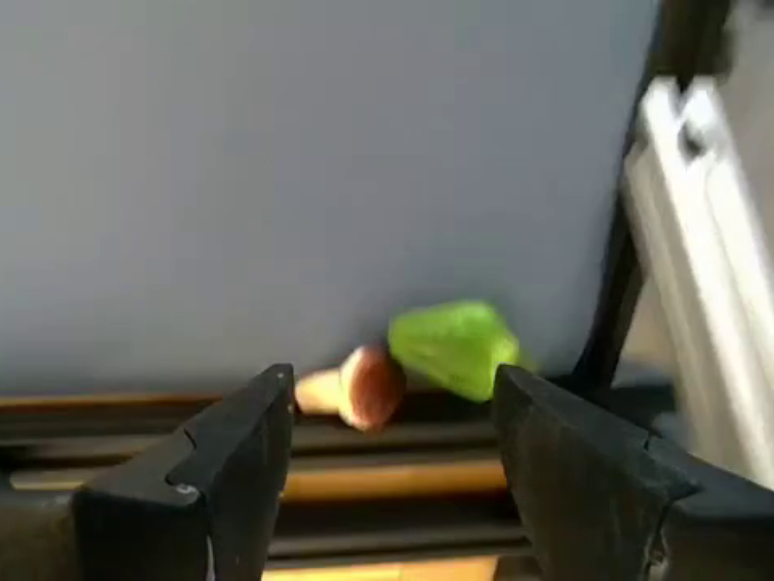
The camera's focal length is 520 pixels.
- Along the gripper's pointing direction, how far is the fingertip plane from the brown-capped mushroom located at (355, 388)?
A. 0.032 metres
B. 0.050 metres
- B
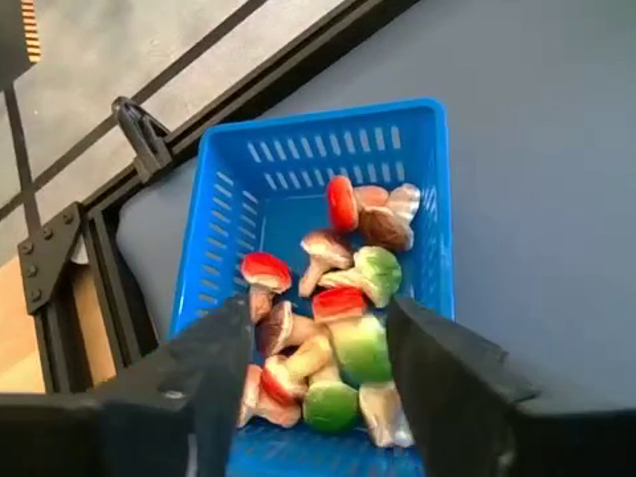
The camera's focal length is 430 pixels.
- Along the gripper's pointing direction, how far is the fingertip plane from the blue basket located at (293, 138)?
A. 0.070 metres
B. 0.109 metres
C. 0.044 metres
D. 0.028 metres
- B
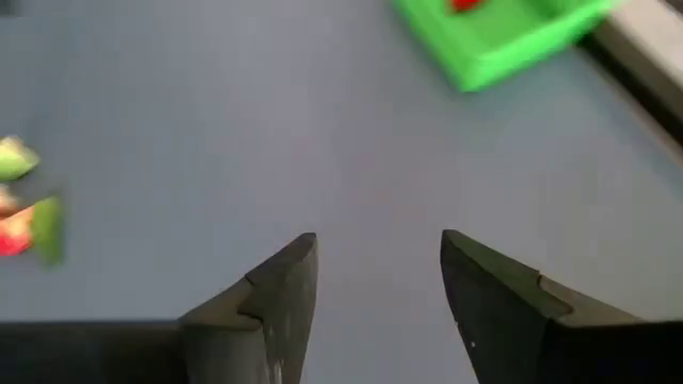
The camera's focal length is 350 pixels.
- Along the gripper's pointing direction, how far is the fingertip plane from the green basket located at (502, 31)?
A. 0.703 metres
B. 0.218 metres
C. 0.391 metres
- B
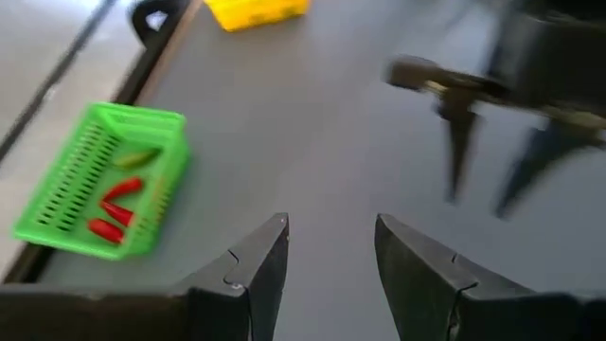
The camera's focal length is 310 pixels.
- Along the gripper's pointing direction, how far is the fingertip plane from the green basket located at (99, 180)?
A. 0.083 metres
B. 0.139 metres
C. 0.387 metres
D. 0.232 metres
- D
